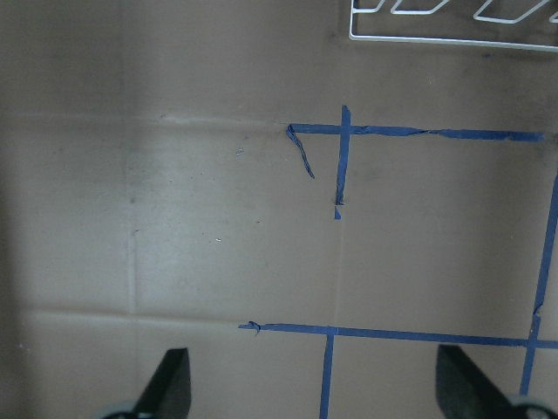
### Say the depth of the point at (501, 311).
48.0 cm.

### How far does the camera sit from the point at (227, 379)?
51.7 cm.

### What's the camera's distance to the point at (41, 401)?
54.0 cm.

